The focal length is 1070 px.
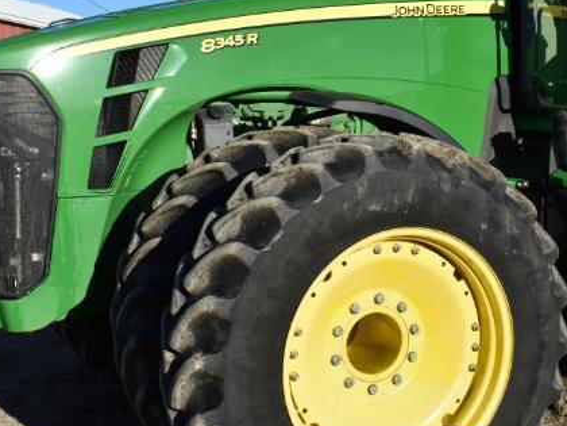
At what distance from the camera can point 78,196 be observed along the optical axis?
3670 mm

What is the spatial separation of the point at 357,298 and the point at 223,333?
0.49 metres

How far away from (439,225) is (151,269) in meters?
0.89

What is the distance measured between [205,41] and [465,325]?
4.35 ft

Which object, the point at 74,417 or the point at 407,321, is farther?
the point at 74,417

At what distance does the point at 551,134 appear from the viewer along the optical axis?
13.7ft

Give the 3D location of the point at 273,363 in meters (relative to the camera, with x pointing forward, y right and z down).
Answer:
(3.09, -0.02, 0.42)

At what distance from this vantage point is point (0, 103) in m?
3.61

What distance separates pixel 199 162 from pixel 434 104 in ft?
3.31

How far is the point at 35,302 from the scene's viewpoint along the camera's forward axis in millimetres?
3655

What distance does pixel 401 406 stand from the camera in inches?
135

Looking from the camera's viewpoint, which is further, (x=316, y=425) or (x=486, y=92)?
(x=486, y=92)

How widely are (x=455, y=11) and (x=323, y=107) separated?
67 cm

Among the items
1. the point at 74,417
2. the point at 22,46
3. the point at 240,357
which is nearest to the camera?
the point at 240,357

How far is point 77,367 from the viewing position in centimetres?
566

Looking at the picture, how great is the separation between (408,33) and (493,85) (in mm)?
451

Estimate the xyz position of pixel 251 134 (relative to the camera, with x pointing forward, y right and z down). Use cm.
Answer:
(365, -10, -26)

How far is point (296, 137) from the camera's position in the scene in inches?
143

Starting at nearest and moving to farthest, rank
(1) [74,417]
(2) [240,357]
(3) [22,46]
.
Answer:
(2) [240,357] → (3) [22,46] → (1) [74,417]

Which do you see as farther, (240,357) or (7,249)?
(7,249)

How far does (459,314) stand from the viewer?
135 inches

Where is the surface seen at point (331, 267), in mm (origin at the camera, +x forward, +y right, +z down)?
(3222, 144, 160)

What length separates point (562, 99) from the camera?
4.20 meters
